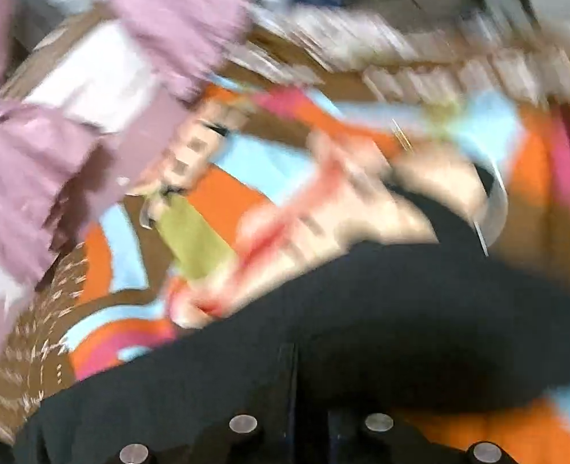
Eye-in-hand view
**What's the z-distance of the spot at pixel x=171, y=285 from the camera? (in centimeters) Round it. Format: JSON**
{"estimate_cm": 42}

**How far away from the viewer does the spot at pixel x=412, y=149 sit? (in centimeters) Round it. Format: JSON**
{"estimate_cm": 34}

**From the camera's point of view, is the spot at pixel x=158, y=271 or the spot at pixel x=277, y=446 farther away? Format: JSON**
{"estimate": "spot at pixel x=158, y=271"}

